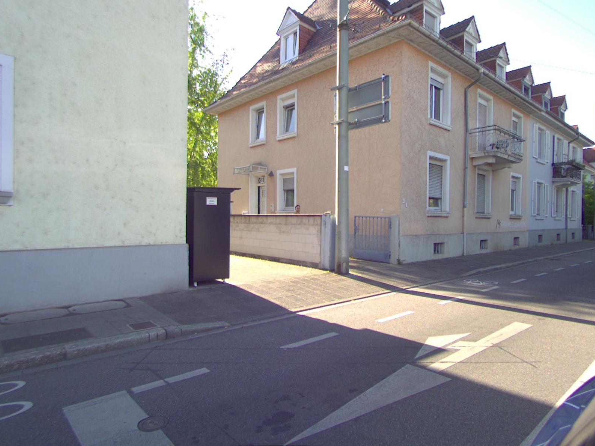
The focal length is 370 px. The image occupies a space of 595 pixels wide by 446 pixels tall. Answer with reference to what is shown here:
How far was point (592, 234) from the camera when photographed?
32584mm

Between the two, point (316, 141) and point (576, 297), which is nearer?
point (576, 297)

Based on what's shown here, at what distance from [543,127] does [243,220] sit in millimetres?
20100

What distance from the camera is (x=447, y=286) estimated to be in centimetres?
882

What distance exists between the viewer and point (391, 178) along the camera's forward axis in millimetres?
12570

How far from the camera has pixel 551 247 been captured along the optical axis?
19867 mm

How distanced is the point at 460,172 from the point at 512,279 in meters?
6.29

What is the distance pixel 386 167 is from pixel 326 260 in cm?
445

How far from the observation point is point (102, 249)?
605 centimetres

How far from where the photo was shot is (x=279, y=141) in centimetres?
1681

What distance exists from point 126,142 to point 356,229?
8.60 metres

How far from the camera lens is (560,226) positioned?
988 inches

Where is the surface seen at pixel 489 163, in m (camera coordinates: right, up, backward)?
(8.65, 2.59, -17.11)

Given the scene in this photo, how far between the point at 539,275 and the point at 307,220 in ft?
21.9

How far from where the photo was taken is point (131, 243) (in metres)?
6.41

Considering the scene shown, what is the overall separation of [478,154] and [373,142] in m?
5.75

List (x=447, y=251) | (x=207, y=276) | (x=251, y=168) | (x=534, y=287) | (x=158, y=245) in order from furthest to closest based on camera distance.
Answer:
(x=251, y=168) → (x=447, y=251) → (x=534, y=287) → (x=207, y=276) → (x=158, y=245)

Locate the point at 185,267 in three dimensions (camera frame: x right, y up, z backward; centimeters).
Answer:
(-217, -83, -707)

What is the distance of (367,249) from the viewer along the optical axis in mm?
12842

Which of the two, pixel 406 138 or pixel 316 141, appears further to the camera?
pixel 316 141

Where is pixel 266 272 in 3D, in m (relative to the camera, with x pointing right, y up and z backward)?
(-0.78, -1.18, -9.02)

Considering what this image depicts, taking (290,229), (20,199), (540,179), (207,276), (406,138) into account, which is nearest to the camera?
(20,199)
